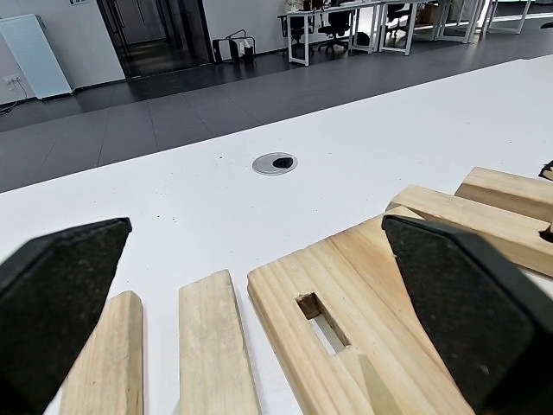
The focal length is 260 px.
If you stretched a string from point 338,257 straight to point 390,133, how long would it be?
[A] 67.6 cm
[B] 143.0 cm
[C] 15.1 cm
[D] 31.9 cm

D

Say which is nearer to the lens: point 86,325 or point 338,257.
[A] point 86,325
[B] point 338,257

A

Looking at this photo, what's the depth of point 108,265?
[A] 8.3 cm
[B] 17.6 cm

A

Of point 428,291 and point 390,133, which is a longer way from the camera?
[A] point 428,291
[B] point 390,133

B

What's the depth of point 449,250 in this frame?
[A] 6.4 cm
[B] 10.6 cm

A

